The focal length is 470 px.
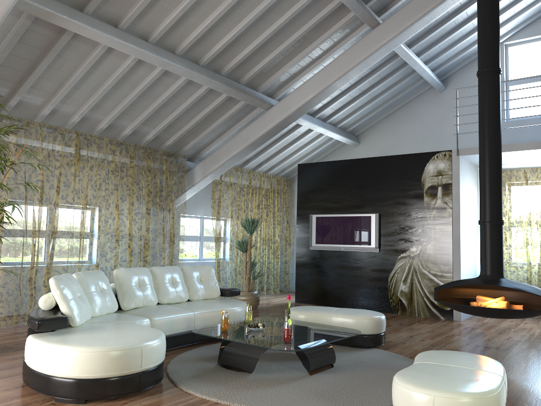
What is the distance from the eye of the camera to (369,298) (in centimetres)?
787

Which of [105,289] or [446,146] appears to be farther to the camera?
[446,146]

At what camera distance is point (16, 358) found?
4.24 m

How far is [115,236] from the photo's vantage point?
15.0 metres

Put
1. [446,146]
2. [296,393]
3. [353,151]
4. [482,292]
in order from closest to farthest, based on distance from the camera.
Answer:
[296,393] → [482,292] → [446,146] → [353,151]

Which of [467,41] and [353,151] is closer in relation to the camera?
[467,41]

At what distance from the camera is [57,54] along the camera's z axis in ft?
17.4

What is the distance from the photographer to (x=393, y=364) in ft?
14.1

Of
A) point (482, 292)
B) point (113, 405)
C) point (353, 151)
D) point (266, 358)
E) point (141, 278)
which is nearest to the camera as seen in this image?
point (113, 405)

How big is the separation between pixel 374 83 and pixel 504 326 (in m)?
4.52

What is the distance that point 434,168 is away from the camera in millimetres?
7417

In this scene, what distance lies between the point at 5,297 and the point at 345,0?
879 cm

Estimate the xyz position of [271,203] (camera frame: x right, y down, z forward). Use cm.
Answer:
(6, 1, 2295)

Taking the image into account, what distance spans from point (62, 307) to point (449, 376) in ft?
9.49

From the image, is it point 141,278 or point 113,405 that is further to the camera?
point 141,278

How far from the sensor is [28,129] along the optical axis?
34.1 ft

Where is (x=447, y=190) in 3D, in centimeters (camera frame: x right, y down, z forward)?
(275, -20, 726)

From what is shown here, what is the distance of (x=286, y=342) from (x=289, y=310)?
0.59 meters

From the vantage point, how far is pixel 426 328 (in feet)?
20.7

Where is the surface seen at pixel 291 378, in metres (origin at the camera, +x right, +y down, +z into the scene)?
(0.17, 1.41, 3.76)

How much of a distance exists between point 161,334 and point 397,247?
4985 millimetres

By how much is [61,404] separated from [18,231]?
8277mm

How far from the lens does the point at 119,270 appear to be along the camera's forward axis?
4812mm
